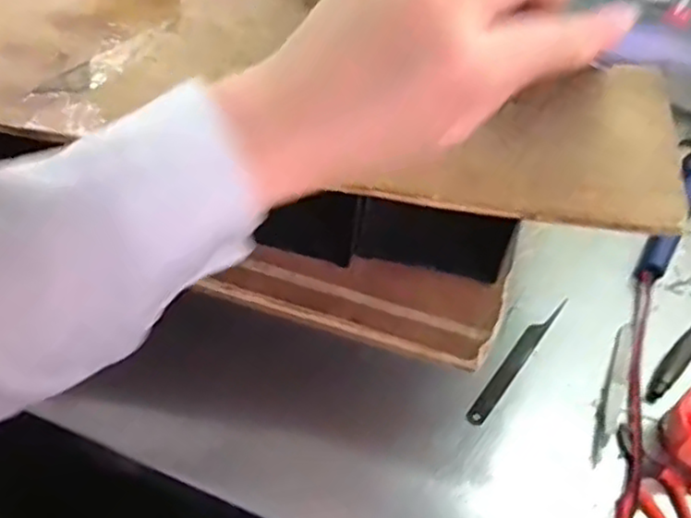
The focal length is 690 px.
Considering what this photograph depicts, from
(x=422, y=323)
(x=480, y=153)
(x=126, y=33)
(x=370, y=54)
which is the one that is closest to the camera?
(x=370, y=54)

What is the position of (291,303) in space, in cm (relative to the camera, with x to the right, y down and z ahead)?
(-3.7, 3.1, 46.5)

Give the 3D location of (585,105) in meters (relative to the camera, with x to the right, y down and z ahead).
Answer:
(0.132, -0.084, 0.396)

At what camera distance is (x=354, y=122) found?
0.26 m

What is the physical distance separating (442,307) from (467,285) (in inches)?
1.00

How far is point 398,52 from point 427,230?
1.231ft

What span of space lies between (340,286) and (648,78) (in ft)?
0.74

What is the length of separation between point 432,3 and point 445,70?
0.070 feet

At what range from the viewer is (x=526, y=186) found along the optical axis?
0.36 metres

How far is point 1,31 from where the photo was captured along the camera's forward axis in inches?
15.16

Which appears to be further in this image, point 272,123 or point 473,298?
point 473,298

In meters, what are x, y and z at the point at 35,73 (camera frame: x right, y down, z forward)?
(-0.166, -0.099, 0.368)

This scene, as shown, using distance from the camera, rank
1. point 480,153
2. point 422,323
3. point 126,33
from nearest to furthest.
1. point 480,153
2. point 126,33
3. point 422,323

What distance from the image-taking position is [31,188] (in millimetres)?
252

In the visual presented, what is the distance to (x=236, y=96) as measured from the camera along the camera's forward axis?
0.879 feet

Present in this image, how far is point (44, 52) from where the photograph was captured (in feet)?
1.25

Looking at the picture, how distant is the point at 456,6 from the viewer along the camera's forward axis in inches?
9.09

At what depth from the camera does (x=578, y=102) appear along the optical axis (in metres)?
0.40

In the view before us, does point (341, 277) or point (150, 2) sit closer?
point (150, 2)

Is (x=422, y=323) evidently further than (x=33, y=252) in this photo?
Yes

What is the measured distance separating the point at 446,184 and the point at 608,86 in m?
0.13

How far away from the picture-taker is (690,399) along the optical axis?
0.42m

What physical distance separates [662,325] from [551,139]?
0.19 m
